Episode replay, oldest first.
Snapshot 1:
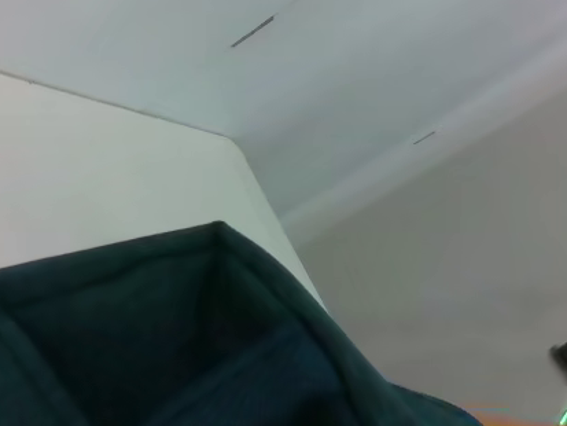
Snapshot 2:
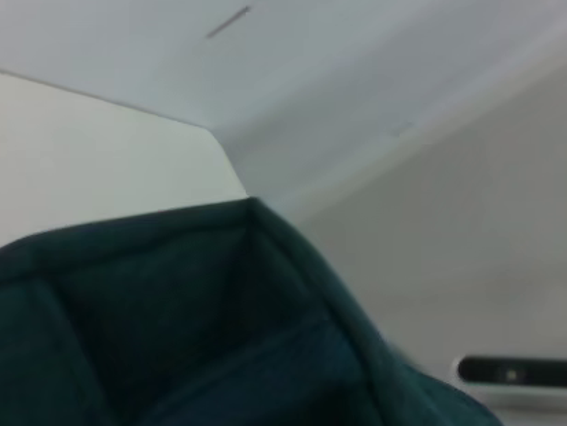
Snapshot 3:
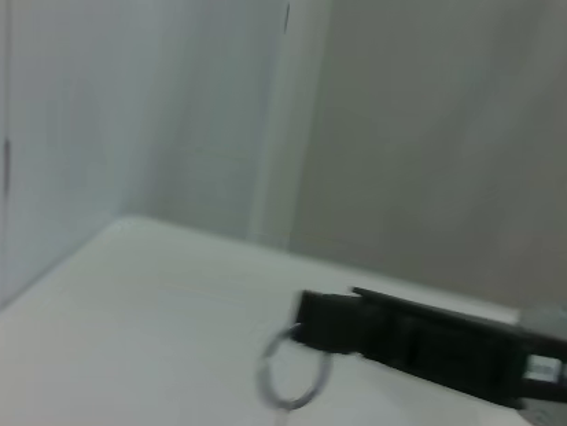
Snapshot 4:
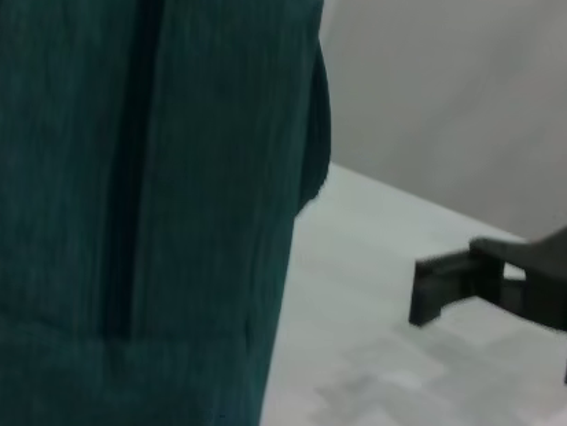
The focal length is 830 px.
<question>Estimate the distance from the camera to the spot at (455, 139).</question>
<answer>1.65 meters</answer>
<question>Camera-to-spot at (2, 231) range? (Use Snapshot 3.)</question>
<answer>0.64 meters</answer>
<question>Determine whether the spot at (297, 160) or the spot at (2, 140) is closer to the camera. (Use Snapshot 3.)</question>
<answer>The spot at (2, 140)</answer>
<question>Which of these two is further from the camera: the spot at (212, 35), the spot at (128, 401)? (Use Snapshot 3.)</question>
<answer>The spot at (212, 35)</answer>
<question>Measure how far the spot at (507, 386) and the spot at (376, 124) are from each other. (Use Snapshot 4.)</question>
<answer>1.21 meters</answer>
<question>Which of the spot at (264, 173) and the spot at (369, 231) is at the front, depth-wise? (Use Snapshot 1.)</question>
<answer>The spot at (264, 173)</answer>
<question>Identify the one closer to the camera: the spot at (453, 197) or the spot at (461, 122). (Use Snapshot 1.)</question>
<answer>The spot at (461, 122)</answer>
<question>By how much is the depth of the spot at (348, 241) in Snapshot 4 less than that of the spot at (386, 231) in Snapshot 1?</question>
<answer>1.03 meters</answer>
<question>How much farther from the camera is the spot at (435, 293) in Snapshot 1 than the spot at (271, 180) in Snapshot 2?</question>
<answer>0.37 meters</answer>
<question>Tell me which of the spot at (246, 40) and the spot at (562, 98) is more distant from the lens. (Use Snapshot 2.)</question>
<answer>The spot at (562, 98)</answer>
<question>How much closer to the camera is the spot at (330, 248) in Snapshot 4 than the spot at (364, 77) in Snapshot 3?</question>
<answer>0.93 meters</answer>
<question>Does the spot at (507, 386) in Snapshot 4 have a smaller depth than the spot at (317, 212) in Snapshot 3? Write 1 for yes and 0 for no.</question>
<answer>1</answer>
